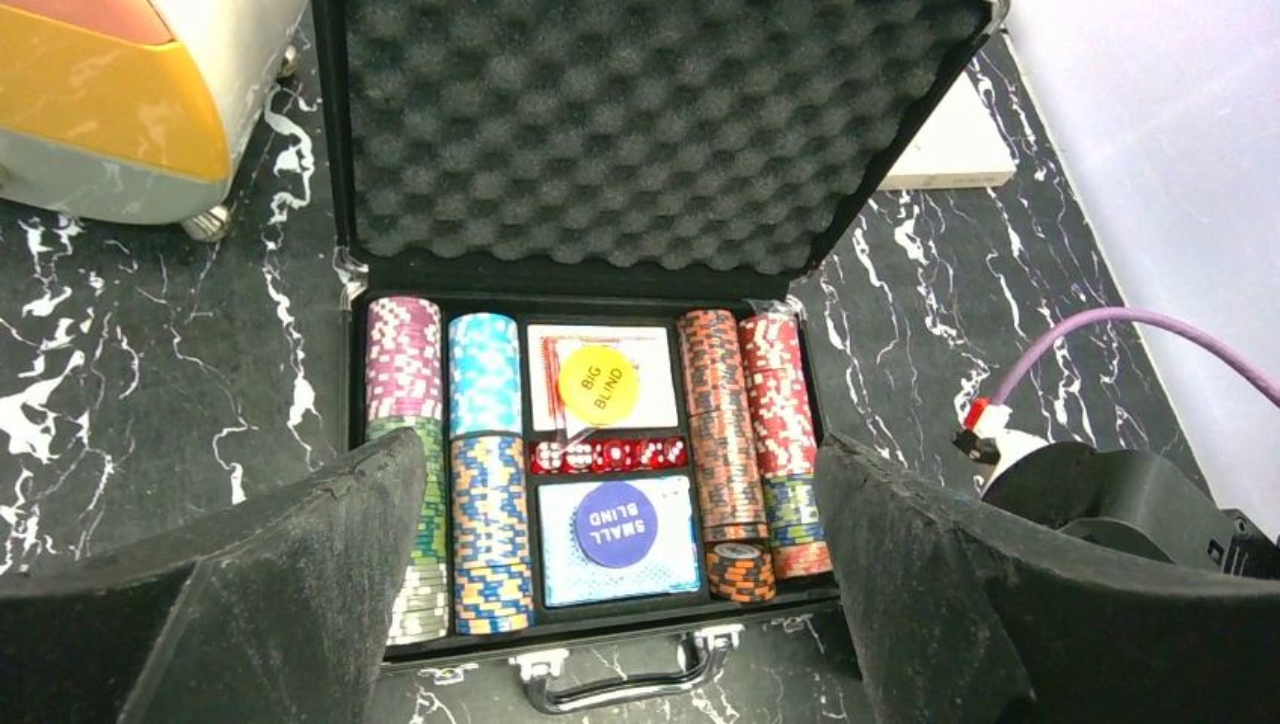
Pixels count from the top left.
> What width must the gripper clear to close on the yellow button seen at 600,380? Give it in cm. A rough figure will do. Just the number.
5
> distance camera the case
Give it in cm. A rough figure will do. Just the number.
36
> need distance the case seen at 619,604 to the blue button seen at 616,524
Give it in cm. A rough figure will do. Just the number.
4
